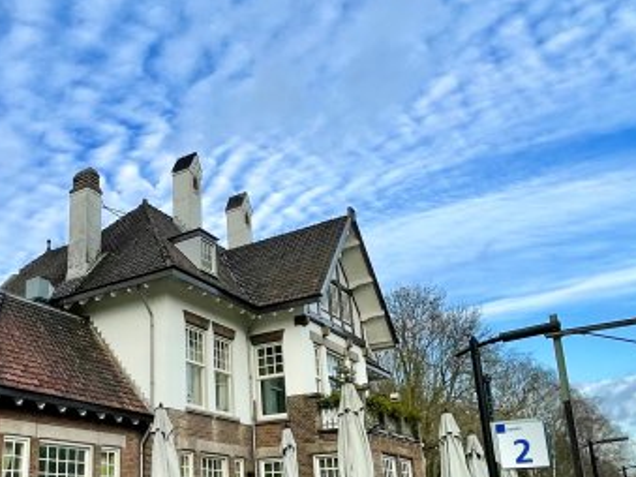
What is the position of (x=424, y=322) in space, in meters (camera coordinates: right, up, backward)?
(5.44, -4.71, -40.24)

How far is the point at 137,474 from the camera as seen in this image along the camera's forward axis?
16.7 m

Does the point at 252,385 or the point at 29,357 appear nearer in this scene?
the point at 29,357

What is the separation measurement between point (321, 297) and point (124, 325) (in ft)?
20.9

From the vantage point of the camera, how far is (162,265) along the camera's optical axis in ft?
58.4

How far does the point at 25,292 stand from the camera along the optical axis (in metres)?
20.6

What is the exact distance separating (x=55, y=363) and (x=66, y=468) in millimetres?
2400

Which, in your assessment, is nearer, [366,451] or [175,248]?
[366,451]

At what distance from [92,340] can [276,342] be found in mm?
5844

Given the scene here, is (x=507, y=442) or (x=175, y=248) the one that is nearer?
(x=507, y=442)

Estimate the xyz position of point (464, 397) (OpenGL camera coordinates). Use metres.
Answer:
(7.67, -8.94, -41.37)

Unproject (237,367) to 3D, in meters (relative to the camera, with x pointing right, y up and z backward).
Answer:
(-2.52, -3.99, -21.34)

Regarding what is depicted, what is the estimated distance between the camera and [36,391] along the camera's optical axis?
1398 centimetres

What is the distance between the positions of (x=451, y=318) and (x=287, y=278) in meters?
20.5

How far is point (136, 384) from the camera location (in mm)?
17941

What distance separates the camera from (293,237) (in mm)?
24856

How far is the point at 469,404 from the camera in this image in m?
41.2

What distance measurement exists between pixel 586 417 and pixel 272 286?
49.1m

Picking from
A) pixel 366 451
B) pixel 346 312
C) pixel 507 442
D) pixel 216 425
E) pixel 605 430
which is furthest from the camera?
pixel 605 430

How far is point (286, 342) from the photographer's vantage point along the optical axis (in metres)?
21.6

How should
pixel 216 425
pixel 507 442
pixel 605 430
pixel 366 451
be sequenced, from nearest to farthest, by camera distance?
pixel 507 442 < pixel 366 451 < pixel 216 425 < pixel 605 430

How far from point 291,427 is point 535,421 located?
34.9ft

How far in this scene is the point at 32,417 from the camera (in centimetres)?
1415
